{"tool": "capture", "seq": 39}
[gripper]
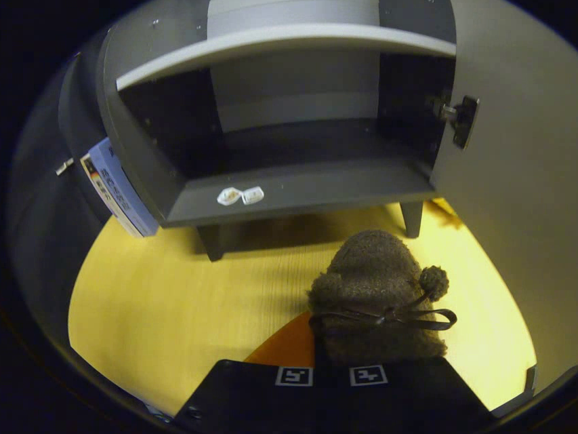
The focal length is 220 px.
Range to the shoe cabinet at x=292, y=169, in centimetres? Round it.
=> 30 centimetres
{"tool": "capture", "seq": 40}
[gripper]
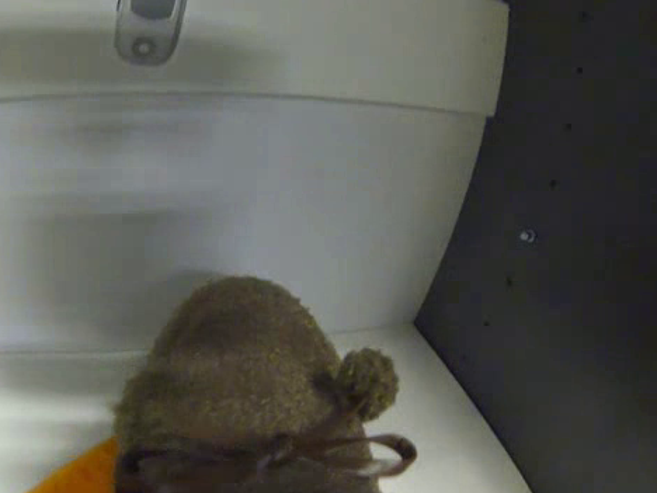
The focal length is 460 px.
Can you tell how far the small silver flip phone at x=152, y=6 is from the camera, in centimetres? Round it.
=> 14 centimetres
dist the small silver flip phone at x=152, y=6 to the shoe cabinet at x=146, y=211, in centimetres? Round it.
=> 10 centimetres
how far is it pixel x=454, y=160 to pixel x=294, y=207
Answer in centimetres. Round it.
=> 9 centimetres
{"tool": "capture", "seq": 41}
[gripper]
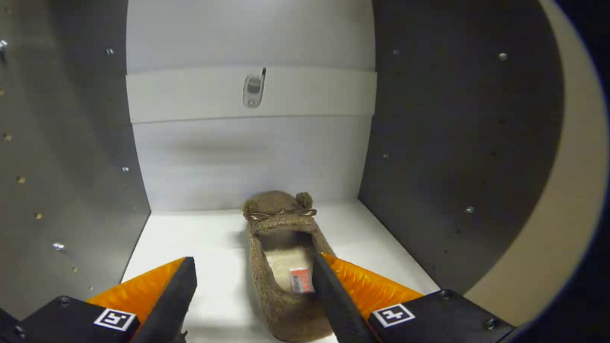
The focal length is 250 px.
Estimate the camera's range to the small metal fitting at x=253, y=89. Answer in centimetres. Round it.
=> 30 centimetres
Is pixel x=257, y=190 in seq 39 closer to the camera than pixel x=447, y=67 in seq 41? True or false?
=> False
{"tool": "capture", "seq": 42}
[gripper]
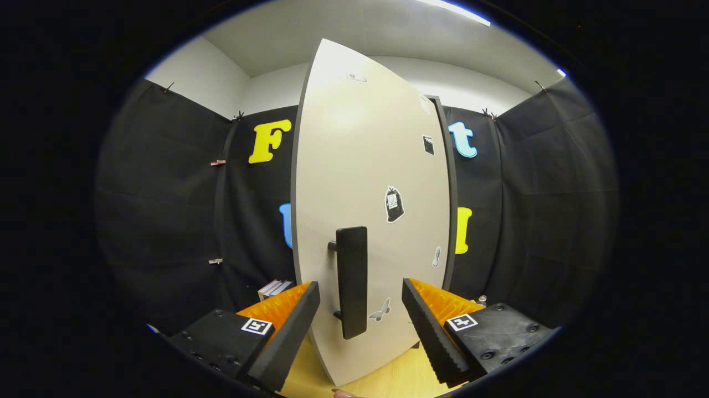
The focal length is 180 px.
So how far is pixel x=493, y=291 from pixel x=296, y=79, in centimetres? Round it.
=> 226 centimetres
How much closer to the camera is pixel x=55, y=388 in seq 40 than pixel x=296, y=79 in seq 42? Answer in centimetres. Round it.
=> 86 centimetres
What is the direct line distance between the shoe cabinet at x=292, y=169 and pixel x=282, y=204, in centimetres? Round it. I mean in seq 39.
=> 8 centimetres
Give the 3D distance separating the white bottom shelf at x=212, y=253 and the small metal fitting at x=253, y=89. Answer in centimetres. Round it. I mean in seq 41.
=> 24 centimetres
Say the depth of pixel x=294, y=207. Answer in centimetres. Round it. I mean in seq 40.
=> 22 centimetres
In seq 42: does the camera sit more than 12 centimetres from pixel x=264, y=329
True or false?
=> False
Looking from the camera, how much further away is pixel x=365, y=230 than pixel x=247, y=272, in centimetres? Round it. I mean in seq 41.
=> 9 centimetres
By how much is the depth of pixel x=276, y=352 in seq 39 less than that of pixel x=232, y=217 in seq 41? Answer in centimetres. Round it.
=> 24 centimetres
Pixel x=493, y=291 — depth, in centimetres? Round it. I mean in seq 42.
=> 80 centimetres
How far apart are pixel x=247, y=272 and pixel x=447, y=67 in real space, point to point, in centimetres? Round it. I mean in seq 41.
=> 31 centimetres
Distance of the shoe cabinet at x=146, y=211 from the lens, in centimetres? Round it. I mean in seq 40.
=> 19 centimetres
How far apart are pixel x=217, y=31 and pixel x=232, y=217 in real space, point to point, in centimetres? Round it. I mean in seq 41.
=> 29 centimetres
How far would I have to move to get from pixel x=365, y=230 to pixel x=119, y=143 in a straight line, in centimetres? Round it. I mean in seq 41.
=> 35 centimetres
